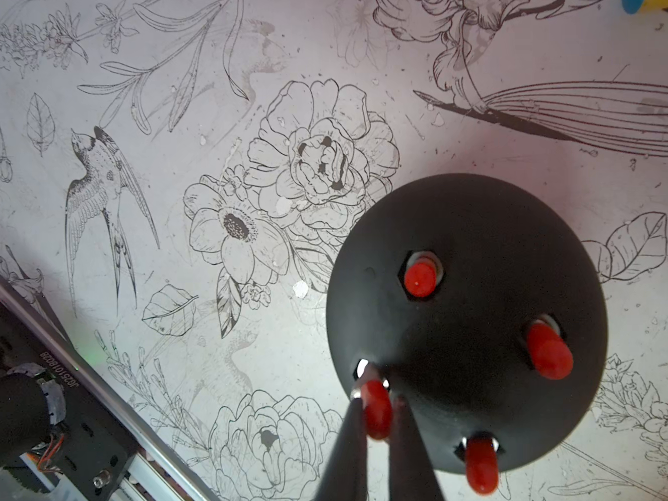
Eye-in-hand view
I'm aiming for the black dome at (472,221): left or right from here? Looks like right.
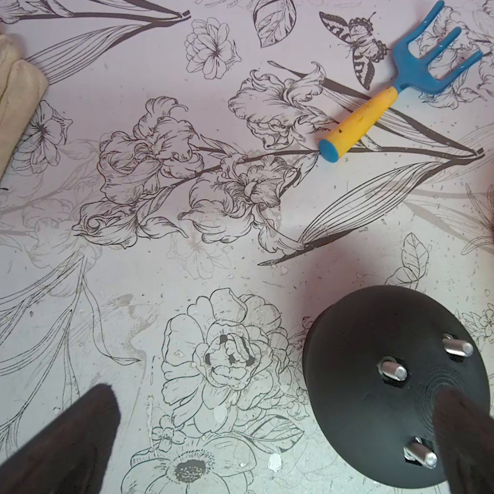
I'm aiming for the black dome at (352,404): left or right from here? Looks like right.
